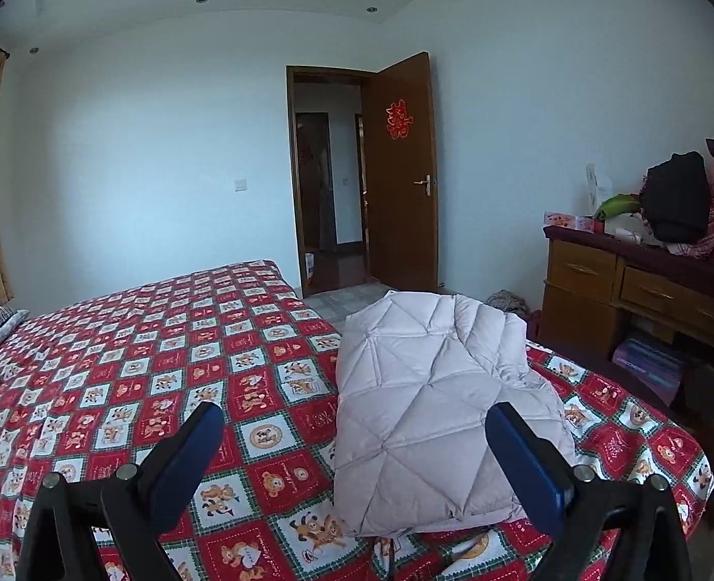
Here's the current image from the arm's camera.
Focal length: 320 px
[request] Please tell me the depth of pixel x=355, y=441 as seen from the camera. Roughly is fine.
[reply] Approximately 29cm.
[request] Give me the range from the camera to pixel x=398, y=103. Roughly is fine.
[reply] Close to 220cm.
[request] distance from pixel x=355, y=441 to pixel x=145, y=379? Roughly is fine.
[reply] Approximately 54cm.
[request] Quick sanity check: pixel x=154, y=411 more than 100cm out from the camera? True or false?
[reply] False
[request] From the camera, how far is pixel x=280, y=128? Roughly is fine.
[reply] Somewhere near 224cm.
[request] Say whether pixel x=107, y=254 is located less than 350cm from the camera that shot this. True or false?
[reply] True
